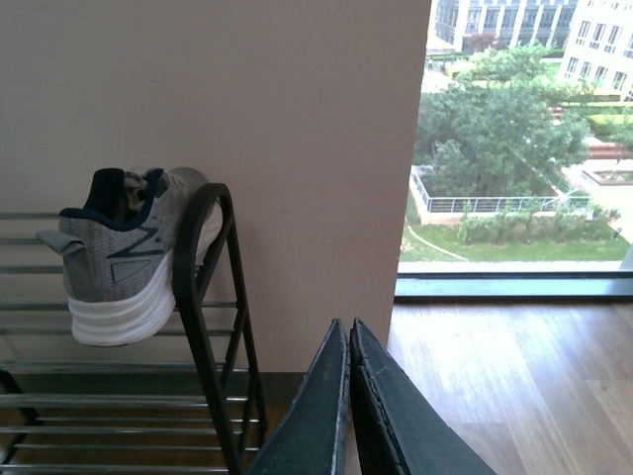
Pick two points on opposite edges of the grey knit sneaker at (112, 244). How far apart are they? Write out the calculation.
Real span ≈ 15.7 cm
Opposite edges: (86, 343), (131, 174)
Apparent span = √((131 - 86)² + (343 - 174)²) = 175 px
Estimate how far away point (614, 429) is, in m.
0.80
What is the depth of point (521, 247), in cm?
112.8
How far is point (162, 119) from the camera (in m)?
0.48
